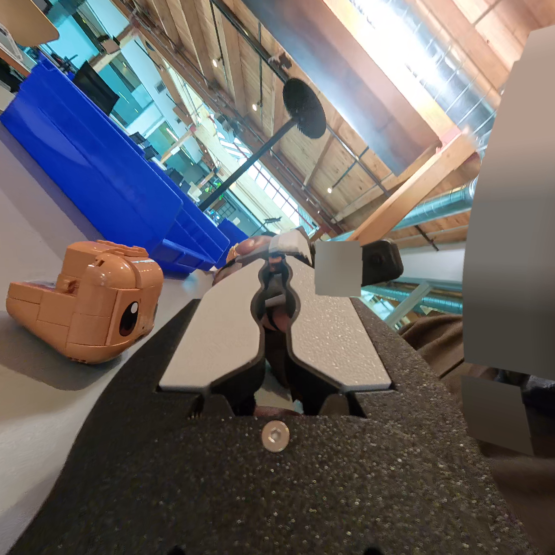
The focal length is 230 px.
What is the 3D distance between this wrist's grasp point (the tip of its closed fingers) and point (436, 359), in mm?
290

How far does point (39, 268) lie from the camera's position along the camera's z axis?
6.66 inches

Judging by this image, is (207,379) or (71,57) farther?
(71,57)

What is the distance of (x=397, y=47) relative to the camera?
5.239ft

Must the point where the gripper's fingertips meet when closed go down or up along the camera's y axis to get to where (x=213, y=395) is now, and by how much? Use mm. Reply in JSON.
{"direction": "down", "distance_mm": 41}

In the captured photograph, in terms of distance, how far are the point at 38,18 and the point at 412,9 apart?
2119 mm

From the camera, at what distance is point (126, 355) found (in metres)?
0.171

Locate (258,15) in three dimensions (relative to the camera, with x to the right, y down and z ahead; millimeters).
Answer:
(-177, -2410, 2142)

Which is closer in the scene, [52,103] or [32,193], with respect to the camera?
[32,193]

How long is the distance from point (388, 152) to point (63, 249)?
8.999 ft

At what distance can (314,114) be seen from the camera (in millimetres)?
1551

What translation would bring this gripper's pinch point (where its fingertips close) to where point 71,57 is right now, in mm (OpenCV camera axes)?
(-3928, -4190, 4304)

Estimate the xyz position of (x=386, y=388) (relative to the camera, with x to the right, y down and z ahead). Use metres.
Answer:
(0.029, 0.030, 0.063)

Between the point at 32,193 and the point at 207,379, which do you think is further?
the point at 32,193

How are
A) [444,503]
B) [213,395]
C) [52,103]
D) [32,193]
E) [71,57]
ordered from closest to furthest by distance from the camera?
[444,503] → [213,395] → [32,193] → [52,103] → [71,57]

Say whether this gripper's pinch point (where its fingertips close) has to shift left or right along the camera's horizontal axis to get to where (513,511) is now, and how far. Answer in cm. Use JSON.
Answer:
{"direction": "right", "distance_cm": 16.1}

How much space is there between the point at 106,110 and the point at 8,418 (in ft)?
11.879

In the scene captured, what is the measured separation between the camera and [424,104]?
71.68 inches

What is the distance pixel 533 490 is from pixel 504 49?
8.693 ft

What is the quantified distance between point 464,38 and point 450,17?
177 mm

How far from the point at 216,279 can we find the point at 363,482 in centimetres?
23.6

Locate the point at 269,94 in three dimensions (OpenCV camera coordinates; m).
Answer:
(-0.147, -3.391, 4.312)

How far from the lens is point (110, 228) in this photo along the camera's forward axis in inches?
11.20

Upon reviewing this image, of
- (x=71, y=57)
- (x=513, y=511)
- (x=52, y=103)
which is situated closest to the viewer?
(x=513, y=511)

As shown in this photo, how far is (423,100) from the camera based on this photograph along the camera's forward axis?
5.939 ft

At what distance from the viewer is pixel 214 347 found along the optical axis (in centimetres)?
7.4

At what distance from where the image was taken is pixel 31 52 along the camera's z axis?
3448mm
